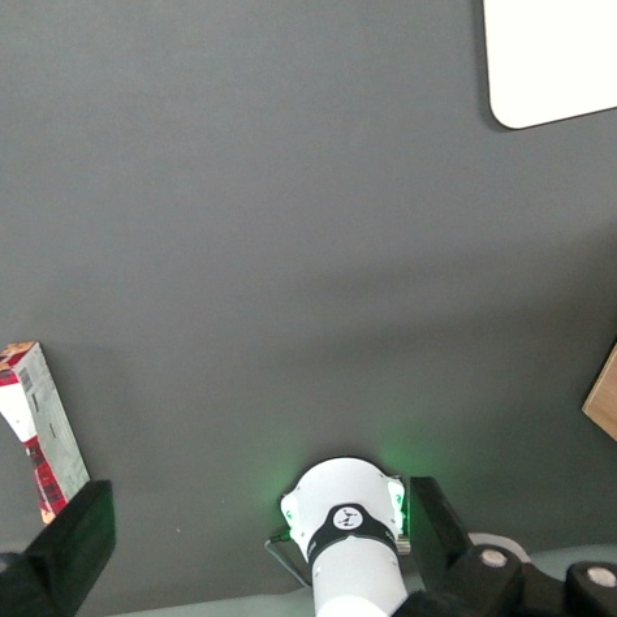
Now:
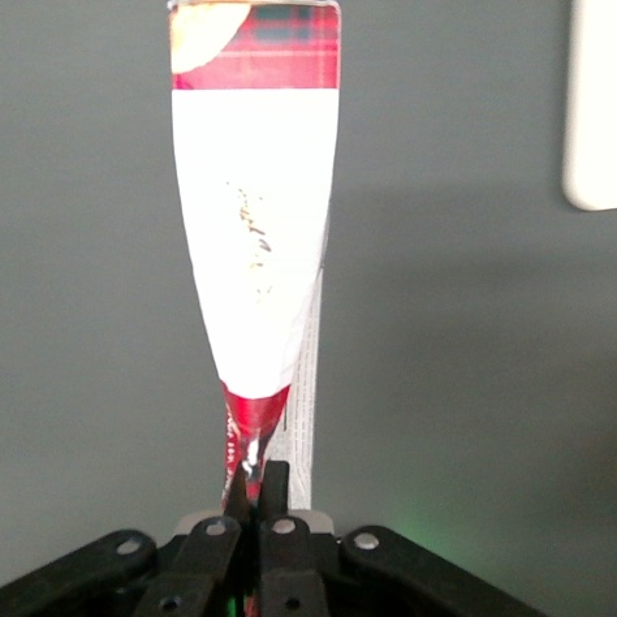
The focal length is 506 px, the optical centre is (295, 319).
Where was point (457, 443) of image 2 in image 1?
[428, 355]
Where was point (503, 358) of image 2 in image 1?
[459, 272]
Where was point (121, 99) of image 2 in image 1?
[95, 66]
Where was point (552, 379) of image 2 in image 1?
[503, 286]
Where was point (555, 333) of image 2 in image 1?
[501, 244]
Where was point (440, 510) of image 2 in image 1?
[420, 421]
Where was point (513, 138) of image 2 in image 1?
[445, 71]
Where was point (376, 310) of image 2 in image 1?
[343, 239]
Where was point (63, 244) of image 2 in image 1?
[53, 207]
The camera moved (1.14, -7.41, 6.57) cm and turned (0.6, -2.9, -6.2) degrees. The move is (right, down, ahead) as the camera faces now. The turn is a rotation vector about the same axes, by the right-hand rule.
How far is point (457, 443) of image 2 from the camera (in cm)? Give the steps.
Match in image 1: (428, 355)
Lens distortion: small
Without the rotation = (428, 355) rotated by (-0.6, 2.9, 6.2) degrees = (451, 377)
Shift in y = 377 − 443 = -66 px
Pixels from centre = 377 − 319 = 58 px
Depth = (focal length × move down − pixels from centre × move ahead) ÷ shift = (506 × (-7.41) − 58 × 6.57) ÷ (-66) = (-3749.46 − 381.06) ÷ (-66) = -4130.52 ÷ (-66) = 62.6 cm
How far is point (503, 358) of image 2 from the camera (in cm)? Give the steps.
Match in image 1: (459, 272)
Lens distortion: small
Without the rotation = (459, 272) rotated by (-0.6, 2.9, 6.2) degrees = (492, 296)
Shift in y = 296 − 358 = -62 px
Pixels from centre = 296 − 319 = -23 px
Depth = (focal length × move down − pixels from centre × move ahead) ÷ shift = (506 × (-7.41) − (-23) × 6.57) ÷ (-62) = (-3749.46 − (-151.11)) ÷ (-62) = -3598.35 ÷ (-62) = 58.0 cm
